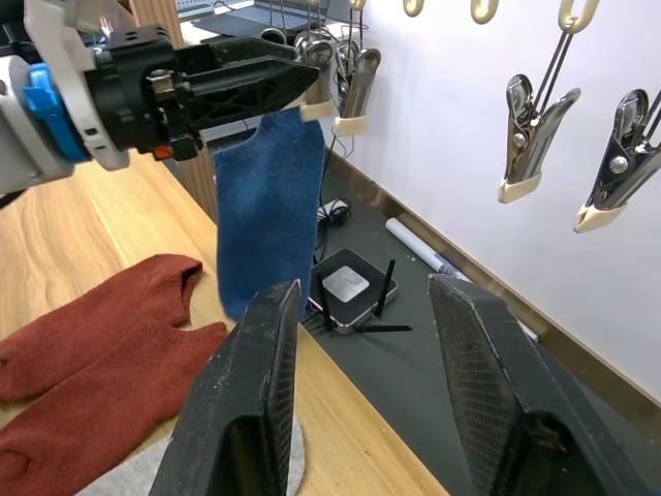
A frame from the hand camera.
Range to pixel (468,258) (cm)? -> around 114.5 cm
Tell me how far into the scene pixel (323,81) sits, measured from the camera. Use cm. -> around 22.4 cm
Camera-to-pixel (565,429) range (cm)? -> around 5.6 cm
What's the camera depth reading for pixel (475,441) (cm)? -> around 7.4 cm
